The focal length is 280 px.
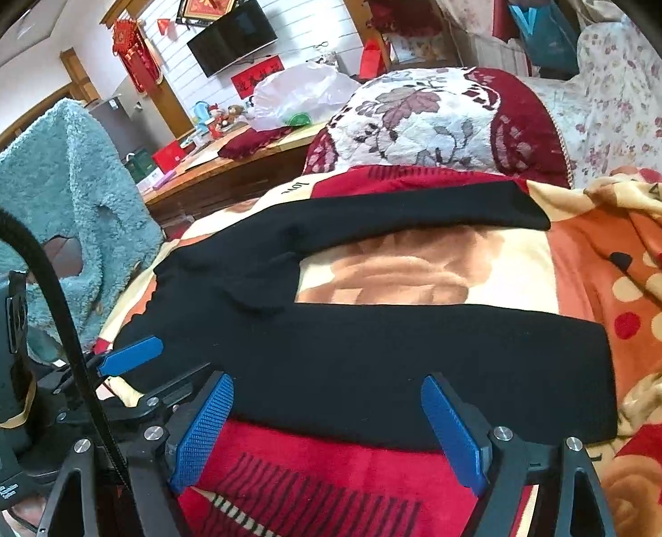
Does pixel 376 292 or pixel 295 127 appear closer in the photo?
pixel 376 292

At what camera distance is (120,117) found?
195.9 centimetres

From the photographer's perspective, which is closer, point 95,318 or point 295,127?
point 95,318

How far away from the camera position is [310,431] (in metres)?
0.177

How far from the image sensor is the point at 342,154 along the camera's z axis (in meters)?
0.510

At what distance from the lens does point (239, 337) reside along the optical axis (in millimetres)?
244

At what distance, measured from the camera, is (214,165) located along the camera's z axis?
3.035 feet

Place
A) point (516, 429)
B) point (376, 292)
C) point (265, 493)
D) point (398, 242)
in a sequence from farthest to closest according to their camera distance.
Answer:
point (398, 242) > point (376, 292) > point (265, 493) > point (516, 429)

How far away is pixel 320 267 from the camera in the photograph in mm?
311

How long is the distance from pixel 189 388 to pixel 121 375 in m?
0.271

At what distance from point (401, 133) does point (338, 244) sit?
0.288 meters

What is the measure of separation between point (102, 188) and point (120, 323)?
0.935ft

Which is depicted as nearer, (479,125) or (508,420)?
(508,420)

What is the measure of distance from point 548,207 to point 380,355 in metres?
0.299

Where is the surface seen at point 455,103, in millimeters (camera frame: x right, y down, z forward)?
(225, -309, 407)

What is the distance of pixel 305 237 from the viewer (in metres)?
0.308

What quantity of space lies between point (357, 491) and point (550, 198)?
39.0cm

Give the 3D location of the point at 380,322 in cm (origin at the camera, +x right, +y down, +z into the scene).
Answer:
(4.1, 4.4, 22.2)

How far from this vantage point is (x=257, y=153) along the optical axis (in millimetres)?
798

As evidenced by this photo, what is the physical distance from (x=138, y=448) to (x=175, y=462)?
14mm

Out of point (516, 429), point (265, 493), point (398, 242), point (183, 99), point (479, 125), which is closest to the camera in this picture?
point (516, 429)

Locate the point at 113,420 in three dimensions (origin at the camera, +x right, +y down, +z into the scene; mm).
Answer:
(-99, 65, 83)

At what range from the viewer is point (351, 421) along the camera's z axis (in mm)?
172
